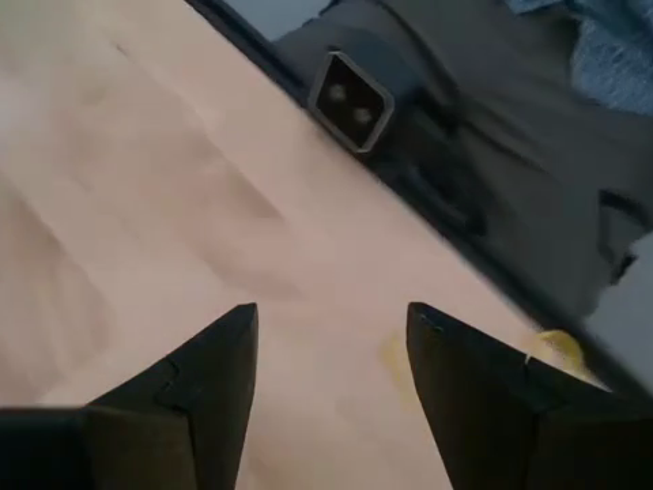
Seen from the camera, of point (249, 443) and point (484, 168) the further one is point (484, 168).
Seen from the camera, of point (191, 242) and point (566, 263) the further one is point (566, 263).
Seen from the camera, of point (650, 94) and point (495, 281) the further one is point (650, 94).
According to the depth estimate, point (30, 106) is 8.8in from the camera.
